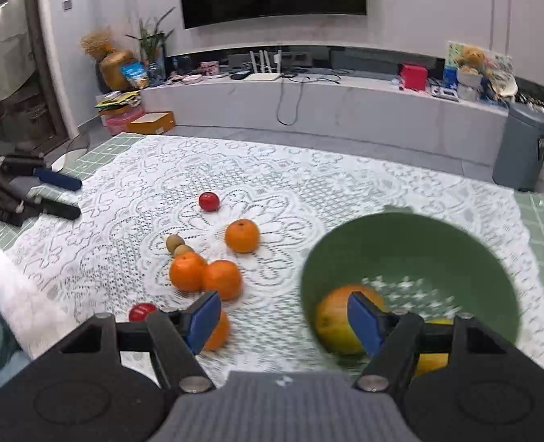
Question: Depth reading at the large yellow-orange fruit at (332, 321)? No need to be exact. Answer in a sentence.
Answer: Its depth is about 9 in.

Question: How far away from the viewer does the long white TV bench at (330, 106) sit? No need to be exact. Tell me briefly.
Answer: Estimated at 60 in.

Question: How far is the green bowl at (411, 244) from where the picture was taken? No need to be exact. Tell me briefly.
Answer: About 12 in from the camera.

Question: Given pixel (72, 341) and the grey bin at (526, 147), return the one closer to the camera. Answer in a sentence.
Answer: That would be pixel (72, 341).

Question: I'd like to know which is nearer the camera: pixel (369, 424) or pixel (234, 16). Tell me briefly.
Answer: pixel (369, 424)

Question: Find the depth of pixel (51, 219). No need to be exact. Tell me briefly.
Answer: About 20 in.

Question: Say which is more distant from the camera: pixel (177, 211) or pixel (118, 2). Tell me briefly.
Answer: Probably pixel (118, 2).

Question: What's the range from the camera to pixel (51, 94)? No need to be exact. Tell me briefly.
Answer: Maybe 82 in.

